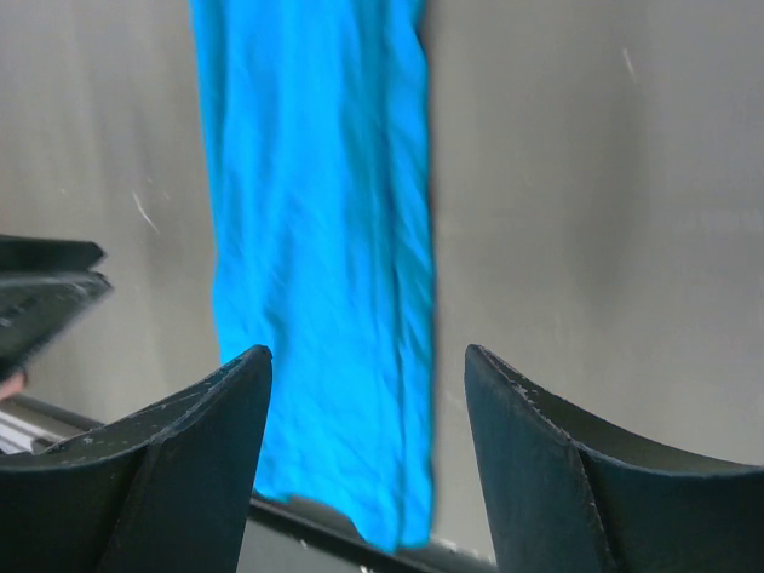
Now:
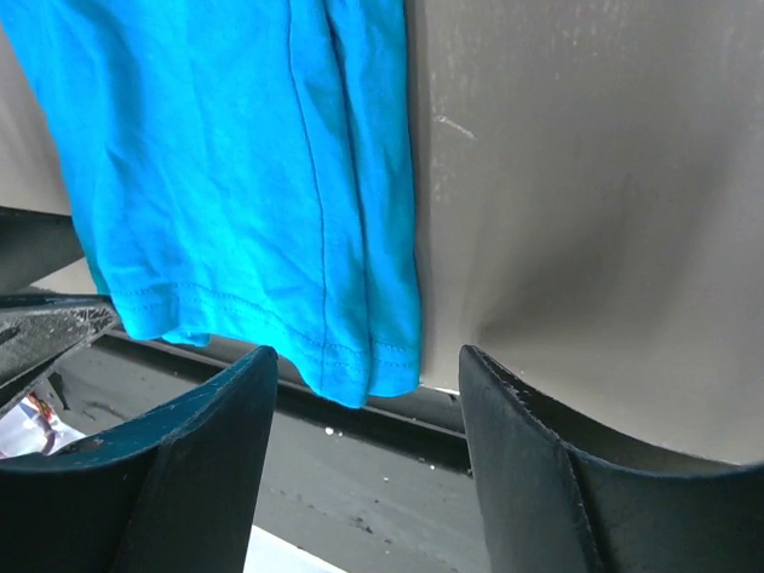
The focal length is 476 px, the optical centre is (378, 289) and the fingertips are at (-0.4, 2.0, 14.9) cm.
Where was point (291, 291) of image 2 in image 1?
[356, 472]
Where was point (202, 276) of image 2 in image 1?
[296, 456]
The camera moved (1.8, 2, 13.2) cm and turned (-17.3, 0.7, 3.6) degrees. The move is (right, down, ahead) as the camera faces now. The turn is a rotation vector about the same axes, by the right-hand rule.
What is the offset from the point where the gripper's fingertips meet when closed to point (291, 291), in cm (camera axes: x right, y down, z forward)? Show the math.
Same point in image 1: (356, 472)
Lens distortion: small
Corrected for the turn = (356, 472) rotated by (17.3, -0.7, -3.6) degrees = (358, 321)
Disparity in x = 358 − 291 = 67 px
Pixels from centre = 358 − 378 = -20 px
Depth = (focal length × move right − pixels from centre × move ahead) / disparity = (476 × 1.8 − (-20) × 13.2) / 67 = (856.8 − (-264)) / 67 = 1120.8 / 67 = 16.7 cm
Right of the camera = (x − centre x) × depth / focal length = (291 − 378) × 16.7 / 476 = -3.1 cm
Down from the camera = (y − centre y) × depth / focal length = (291 − 289) × 16.7 / 476 = 0.1 cm
From the fingertips = (right, down, depth) − fingertips = (-3.1, 0.1, 16.7) − (-0.4, 2.0, 14.9) = (-2.7, -1.9, 1.8) cm
Between the fingers? no
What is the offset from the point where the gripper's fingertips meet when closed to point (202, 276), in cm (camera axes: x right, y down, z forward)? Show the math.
Same point in image 1: (296, 456)
Lens distortion: small
Corrected for the turn = (296, 456) rotated by (17.3, -0.7, -3.6) degrees = (301, 311)
Disparity in x = 301 − 202 = 99 px
Pixels from centre = 301 − 378 = -77 px
Depth = (focal length × move right − pixels from centre × move ahead) / disparity = (476 × 1.8 − (-77) × 13.2) / 99 = (856.8 − (-1016.4)) / 99 = 1873.2 / 99 = 18.9 cm
Right of the camera = (x − centre x) × depth / focal length = (202 − 378) × 18.9 / 476 = -7.0 cm
Down from the camera = (y − centre y) × depth / focal length = (276 − 289) × 18.9 / 476 = -0.5 cm
From the fingertips = (right, down, depth) − fingertips = (-7.0, -0.5, 18.9) − (-0.4, 2.0, 14.9) = (-6.6, -2.5, 4.0) cm
Between the fingers? no
